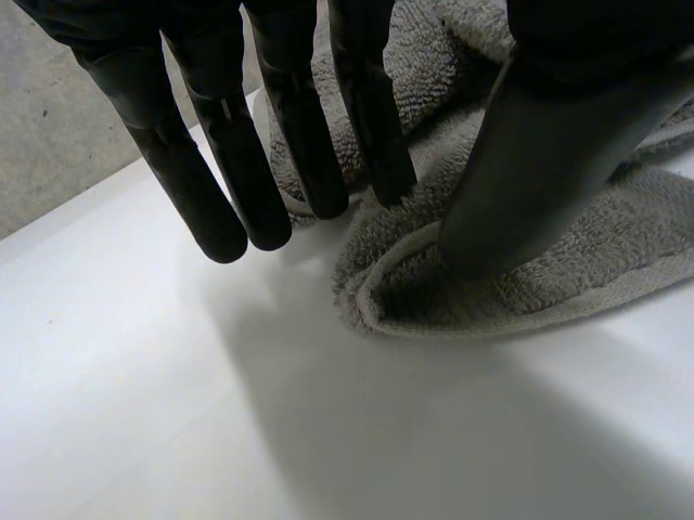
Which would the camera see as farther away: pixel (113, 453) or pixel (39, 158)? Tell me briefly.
Pixel (39, 158) is the more distant one.
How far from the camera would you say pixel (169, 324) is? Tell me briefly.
About 30.5 cm.
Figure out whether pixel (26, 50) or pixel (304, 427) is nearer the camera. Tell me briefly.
Pretty sure it's pixel (304, 427).
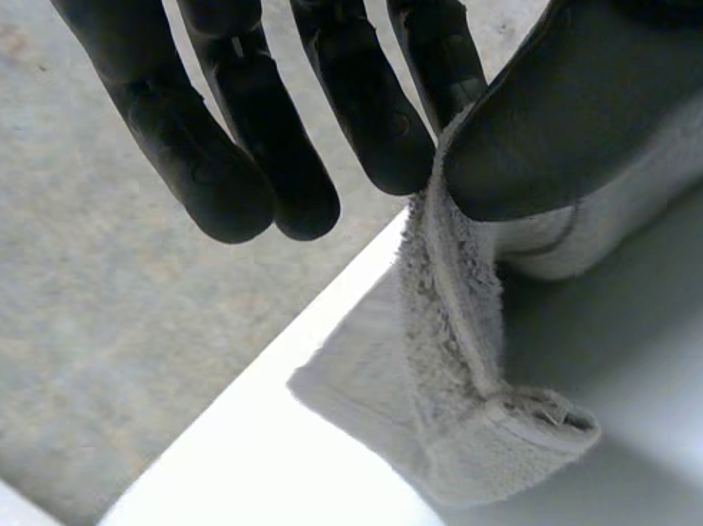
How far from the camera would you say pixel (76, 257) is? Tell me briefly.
About 61.0 cm.
